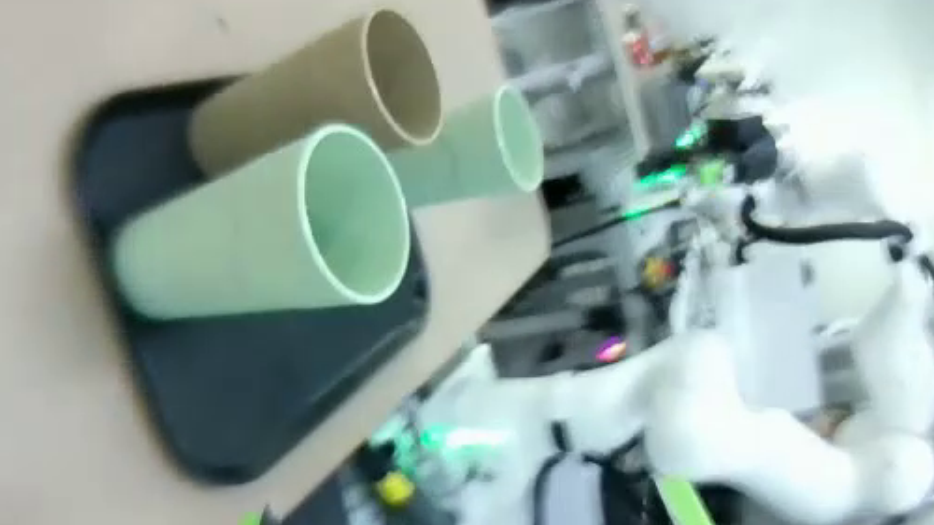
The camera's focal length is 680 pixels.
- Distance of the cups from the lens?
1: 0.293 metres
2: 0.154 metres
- 1
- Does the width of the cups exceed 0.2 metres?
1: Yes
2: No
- 2
